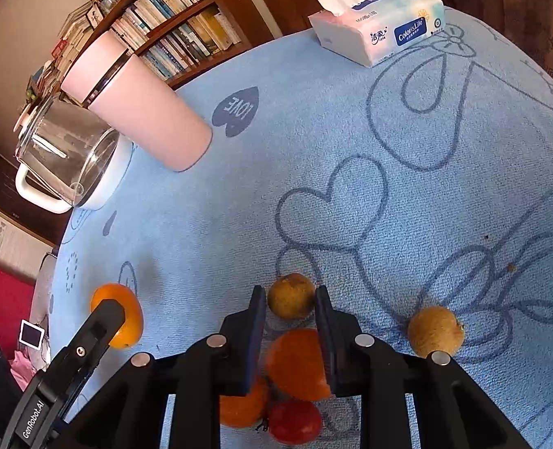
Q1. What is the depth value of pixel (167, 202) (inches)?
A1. I'd say 9.3 in.

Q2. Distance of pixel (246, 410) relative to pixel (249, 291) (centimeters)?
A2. 7.6 cm

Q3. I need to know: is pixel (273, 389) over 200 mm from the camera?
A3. nope

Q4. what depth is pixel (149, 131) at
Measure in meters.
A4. Roughly 0.198 m from the viewpoint.

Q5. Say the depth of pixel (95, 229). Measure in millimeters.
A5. That's 301 mm.

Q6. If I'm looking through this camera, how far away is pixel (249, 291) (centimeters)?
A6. 15.8 cm from the camera.

